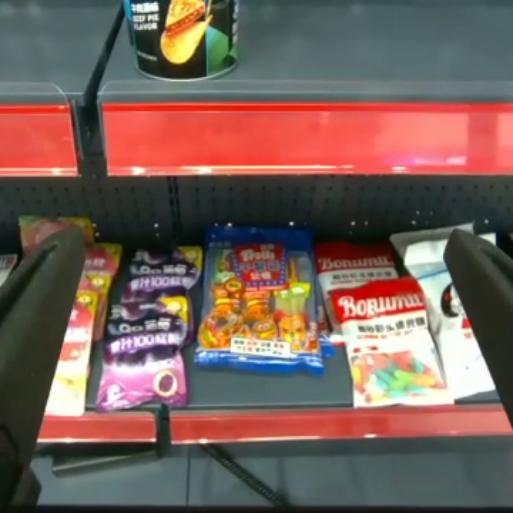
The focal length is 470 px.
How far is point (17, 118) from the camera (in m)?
0.258
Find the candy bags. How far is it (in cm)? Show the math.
Pixel: (255, 291)
Opposite edges: (205, 295), (316, 302)
Size in pixels = sqrt((316 - 205)^2 + (302 - 295)^2) = 111 px
Real size ≈ 15.0 cm
Depth = focal length * real size / size in pixels = 470 * 15.0 / 111 = 63.5 cm
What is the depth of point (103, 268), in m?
0.670
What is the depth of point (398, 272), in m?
0.671
